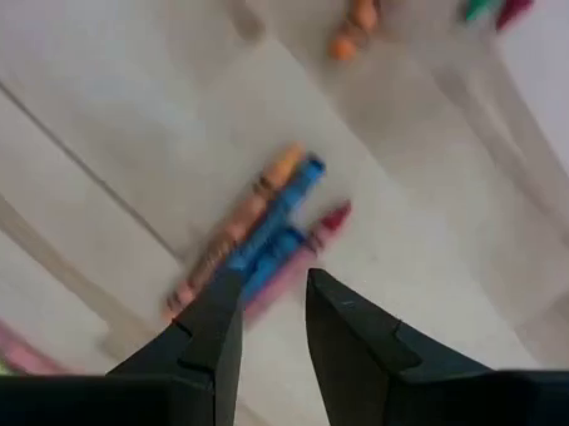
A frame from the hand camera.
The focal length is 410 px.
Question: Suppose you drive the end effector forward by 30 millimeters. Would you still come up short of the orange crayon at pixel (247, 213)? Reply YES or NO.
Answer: YES

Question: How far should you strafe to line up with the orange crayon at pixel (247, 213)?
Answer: 0.010 meters left

